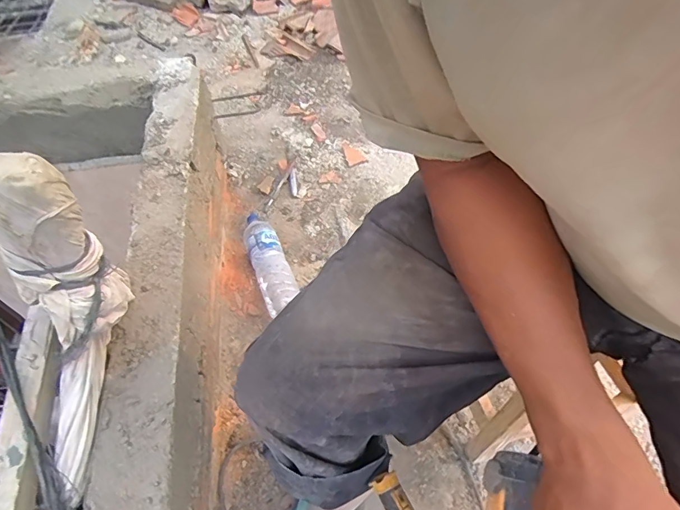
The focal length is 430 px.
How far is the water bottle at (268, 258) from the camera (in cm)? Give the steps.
Edges: (248, 215), (286, 305)
True span ~ 24.6 cm
Span in pixels = sqrt((286 - 248)**2 + (305 - 215)**2) = 98 px
Distance from the camera = focal length * true span / span in pixels = 430 * 24.6 / 98 = 107.9 cm
